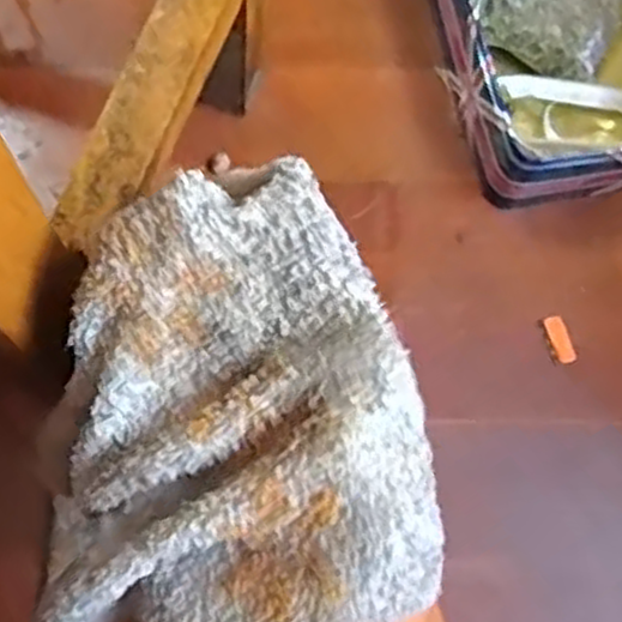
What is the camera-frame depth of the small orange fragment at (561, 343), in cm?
50.9
